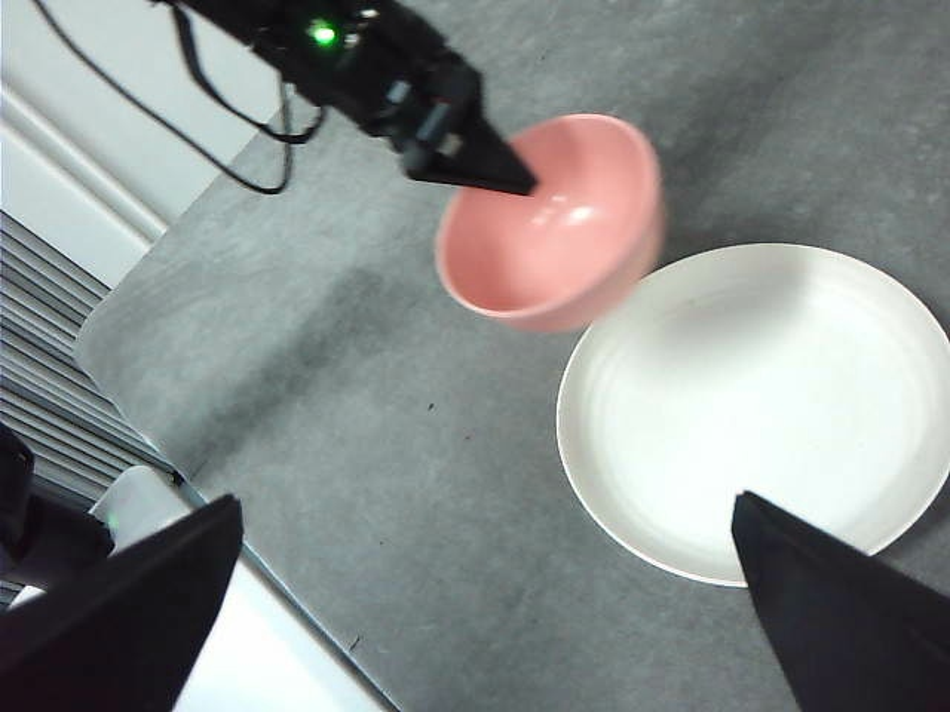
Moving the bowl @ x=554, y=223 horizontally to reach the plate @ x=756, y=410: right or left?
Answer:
right
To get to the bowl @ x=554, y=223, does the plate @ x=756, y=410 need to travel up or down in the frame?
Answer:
up
